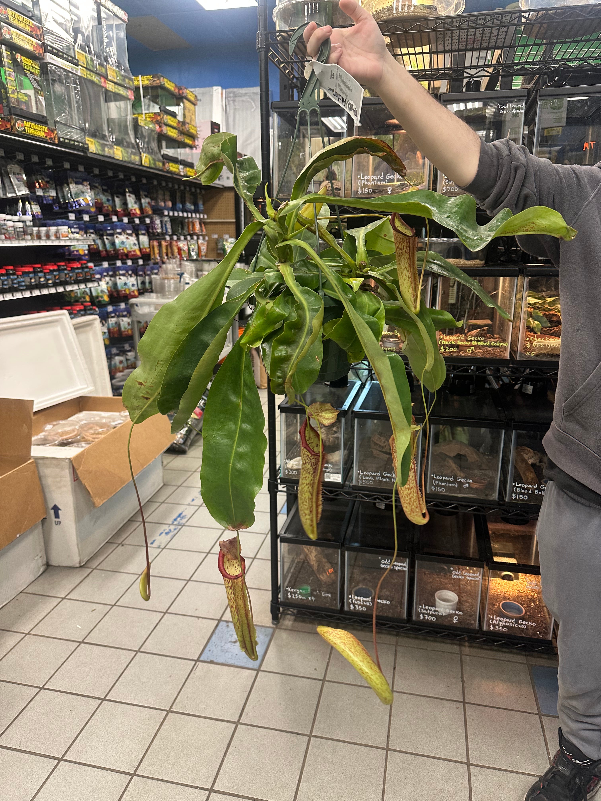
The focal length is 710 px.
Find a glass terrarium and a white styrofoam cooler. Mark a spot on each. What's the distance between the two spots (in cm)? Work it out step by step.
Glass terrarium: pixel (514, 579), depth ~ 187.4 cm
White styrofoam cooler: pixel (80, 512), depth ~ 226.1 cm
Offset in the image plane ~ 127.6 cm
Depth offset = 226.1 - 187.4 = 38.7 cm
Total distance = sqrt(offset in the image plane**2 + depth offset**2) = sqrt(127.6**2 + 38.7**2) = 133.3 cm
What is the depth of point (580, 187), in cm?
122.8
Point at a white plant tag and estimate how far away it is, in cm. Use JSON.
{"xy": [338, 86], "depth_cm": 102.1}
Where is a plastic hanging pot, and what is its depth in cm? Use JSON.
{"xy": [332, 349], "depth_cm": 99.2}
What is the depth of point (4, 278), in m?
2.54
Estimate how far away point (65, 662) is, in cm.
186.8
